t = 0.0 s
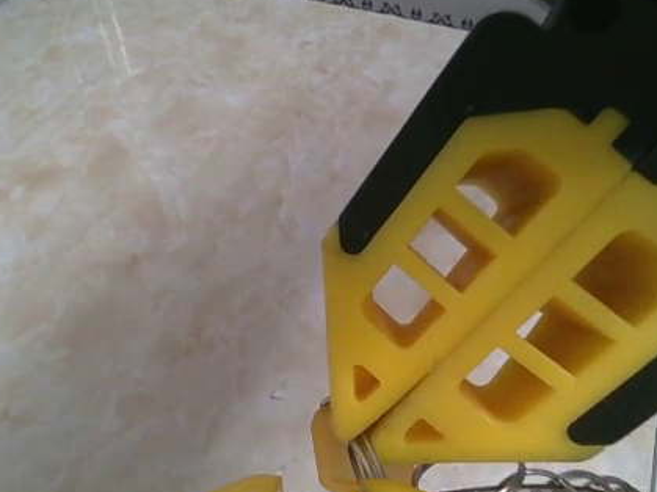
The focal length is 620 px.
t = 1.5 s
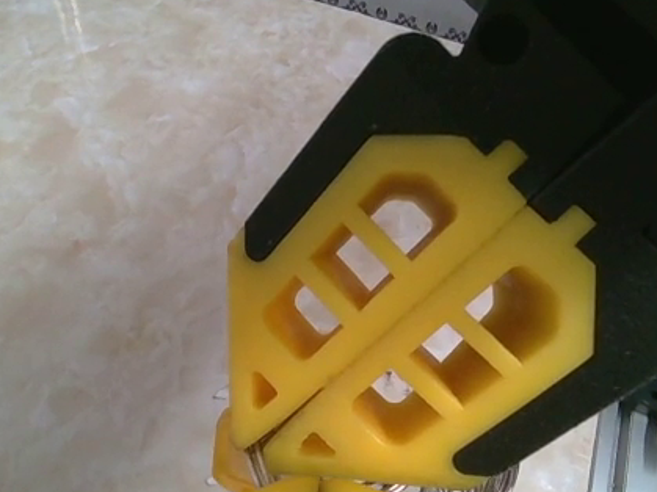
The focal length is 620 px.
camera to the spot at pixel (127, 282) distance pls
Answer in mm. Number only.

407

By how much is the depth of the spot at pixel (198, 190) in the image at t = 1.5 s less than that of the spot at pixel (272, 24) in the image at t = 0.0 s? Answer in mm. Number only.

183

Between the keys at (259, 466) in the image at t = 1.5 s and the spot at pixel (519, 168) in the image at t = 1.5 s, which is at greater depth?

keys at (259, 466) in the image at t = 1.5 s

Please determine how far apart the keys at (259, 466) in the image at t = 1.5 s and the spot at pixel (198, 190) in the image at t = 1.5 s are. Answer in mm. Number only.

383

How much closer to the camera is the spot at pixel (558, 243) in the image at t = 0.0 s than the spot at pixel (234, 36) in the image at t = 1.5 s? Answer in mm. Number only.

520

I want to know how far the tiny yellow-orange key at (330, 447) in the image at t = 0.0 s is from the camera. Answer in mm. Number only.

107

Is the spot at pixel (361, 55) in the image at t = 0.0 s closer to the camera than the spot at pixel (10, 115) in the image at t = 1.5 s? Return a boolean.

false

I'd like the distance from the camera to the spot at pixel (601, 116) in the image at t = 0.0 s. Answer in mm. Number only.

77

